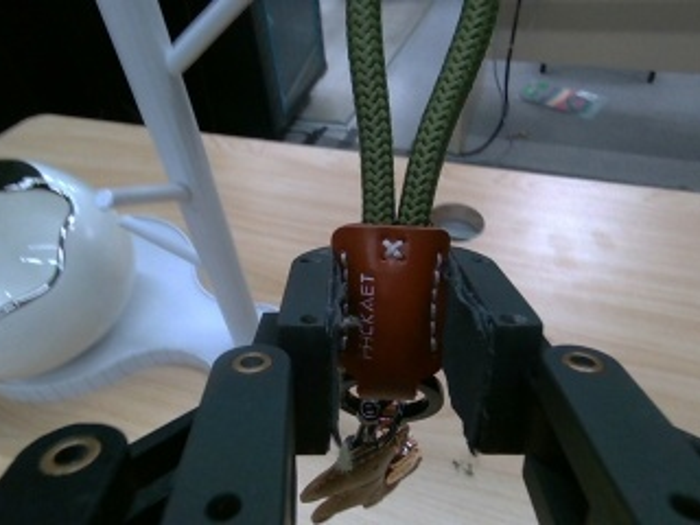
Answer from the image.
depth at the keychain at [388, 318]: 9cm
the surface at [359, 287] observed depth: 10cm
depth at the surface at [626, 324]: 31cm
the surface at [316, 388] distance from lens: 8cm
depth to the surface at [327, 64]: 213cm
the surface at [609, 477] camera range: 5cm
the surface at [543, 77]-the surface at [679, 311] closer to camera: the surface at [679, 311]
